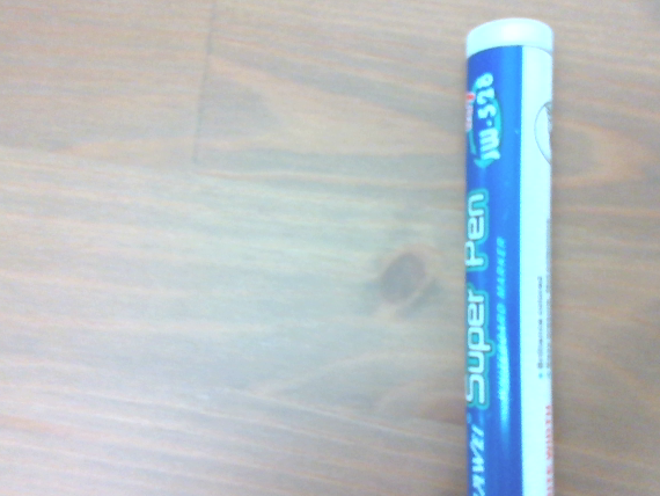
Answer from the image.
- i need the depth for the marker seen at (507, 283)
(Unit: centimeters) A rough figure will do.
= 13
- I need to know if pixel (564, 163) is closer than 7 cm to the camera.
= No
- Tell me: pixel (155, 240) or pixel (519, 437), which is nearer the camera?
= pixel (519, 437)
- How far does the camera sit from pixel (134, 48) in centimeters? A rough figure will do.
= 16
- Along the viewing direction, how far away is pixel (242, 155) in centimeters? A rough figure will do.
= 15
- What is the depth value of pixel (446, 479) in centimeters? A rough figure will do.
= 15
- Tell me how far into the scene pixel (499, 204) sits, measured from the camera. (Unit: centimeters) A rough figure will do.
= 13
